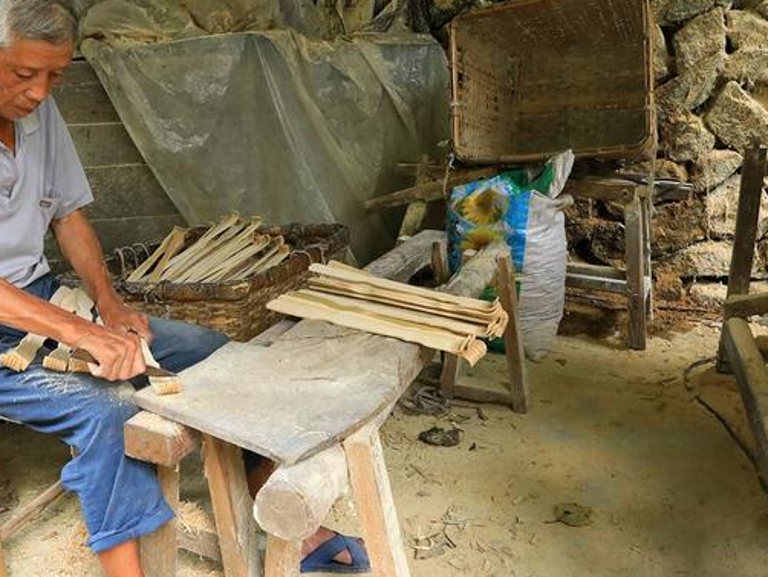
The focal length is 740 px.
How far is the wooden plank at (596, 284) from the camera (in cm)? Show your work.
Edge pixels: (566, 279), (627, 286)
Actual span ≈ 33.3 cm
Apparent span = √((627 − 566)² + (286 − 279)²) = 61 px
Depth = focal length × actual span / apparent span = 740 × 33.3 / 61 = 404.0 cm
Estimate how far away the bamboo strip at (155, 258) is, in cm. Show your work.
Edge pixels: (187, 228), (136, 282)
Actual span ≈ 33.0 cm
Apparent span = √((187 − 136)² + (282 − 228)²) = 74 px
Depth = focal length × actual span / apparent span = 740 × 33.0 / 74 = 330.0 cm
